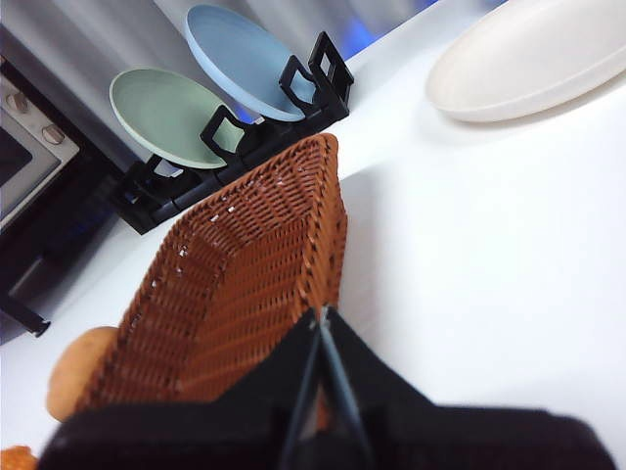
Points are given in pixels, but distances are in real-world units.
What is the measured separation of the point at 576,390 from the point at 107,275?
0.659 m

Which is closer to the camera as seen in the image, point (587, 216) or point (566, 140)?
point (587, 216)

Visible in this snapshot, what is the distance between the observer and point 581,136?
0.286 m

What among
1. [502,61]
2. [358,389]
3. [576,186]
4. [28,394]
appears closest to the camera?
[358,389]

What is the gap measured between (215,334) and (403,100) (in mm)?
323

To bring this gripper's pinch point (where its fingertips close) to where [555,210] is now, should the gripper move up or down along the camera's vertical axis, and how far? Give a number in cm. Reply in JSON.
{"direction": "up", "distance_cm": 4.3}

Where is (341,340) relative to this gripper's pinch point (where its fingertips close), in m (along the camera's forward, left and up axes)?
(-0.018, -0.004, 0.004)

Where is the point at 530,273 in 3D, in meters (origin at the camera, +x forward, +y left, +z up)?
(0.237, -0.112, -0.022)

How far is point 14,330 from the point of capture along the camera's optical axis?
2.543 ft

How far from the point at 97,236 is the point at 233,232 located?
0.602m

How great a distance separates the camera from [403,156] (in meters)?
0.406

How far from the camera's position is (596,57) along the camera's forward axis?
1.085ft

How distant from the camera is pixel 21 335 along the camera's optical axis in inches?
28.44

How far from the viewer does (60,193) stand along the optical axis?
2.655 ft

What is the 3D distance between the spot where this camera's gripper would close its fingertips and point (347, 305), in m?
0.185

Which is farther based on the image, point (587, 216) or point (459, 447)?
point (587, 216)

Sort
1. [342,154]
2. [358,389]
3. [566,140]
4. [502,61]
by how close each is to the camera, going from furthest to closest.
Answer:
[342,154] → [502,61] → [566,140] → [358,389]

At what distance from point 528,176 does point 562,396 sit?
15.1 cm

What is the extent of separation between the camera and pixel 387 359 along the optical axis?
10.01 inches

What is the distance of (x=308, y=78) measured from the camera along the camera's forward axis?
2.063 feet

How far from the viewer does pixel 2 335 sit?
2.601 ft

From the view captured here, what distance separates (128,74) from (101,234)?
0.391 metres

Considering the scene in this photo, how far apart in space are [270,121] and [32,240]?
0.430 m

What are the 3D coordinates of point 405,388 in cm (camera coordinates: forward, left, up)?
(8.5, -1.6, -3.0)

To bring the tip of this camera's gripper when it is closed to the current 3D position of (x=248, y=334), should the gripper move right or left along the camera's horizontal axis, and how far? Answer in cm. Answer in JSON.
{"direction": "left", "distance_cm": 5.4}

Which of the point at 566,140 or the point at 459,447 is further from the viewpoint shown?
the point at 566,140

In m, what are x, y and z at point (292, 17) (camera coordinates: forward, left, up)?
(0.720, 0.045, 0.352)
